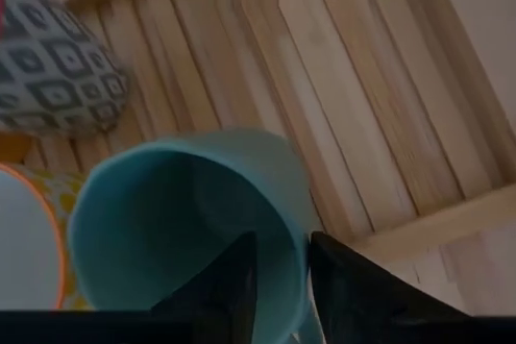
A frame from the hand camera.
If you want to line up with the green mug at (173,224), is it a left or a right move?
A. left B. right

A.

How far to go forward till I'm level with the green mug at (173,224)?
A. 17 millimeters B. 80 millimeters C. 173 millimeters D. 37 millimeters

D.

